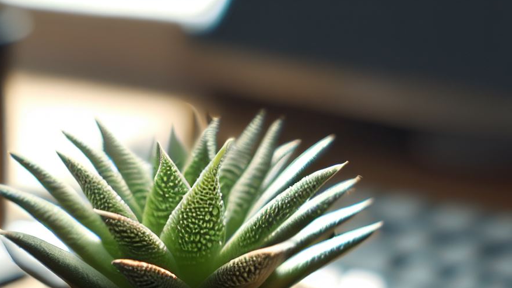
Do you know how wide the green leaf at (197, 224) is, in inches? Return JSON. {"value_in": 0.5}
I want to know how far the green leaf at (197, 224) is from the camera. Answer in inches. Return JSON. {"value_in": 10.1}
